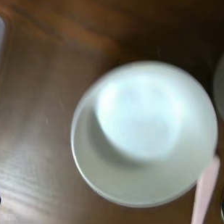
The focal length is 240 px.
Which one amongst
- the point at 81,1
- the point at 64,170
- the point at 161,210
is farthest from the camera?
the point at 161,210

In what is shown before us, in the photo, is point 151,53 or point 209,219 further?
point 209,219

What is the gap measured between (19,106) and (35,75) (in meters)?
0.033

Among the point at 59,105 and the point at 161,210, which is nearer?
the point at 59,105

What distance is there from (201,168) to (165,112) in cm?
6.2

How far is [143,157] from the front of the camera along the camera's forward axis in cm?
24.1

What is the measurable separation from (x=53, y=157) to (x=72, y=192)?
0.143 feet

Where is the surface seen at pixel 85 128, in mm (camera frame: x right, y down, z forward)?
(-24, 15, 211)

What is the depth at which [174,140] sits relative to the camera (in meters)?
0.236

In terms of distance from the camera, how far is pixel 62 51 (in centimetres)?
21.2

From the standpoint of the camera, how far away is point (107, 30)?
0.214 meters

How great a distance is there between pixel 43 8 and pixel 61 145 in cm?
12.6

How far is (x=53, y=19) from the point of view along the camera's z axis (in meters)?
0.206

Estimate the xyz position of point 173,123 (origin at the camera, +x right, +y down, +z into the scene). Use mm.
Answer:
(61, 12, 236)

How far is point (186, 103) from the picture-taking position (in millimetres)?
214

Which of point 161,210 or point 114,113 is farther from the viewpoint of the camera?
point 161,210

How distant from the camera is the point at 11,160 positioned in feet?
0.743

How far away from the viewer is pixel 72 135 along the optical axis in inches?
7.08

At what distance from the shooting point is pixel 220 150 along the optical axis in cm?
25.2

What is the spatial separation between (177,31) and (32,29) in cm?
13.2

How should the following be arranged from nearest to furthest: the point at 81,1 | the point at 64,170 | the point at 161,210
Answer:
1. the point at 81,1
2. the point at 64,170
3. the point at 161,210

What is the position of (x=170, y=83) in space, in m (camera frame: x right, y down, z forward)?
(0.052, -0.026, 0.214)

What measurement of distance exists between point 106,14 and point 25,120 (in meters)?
0.124
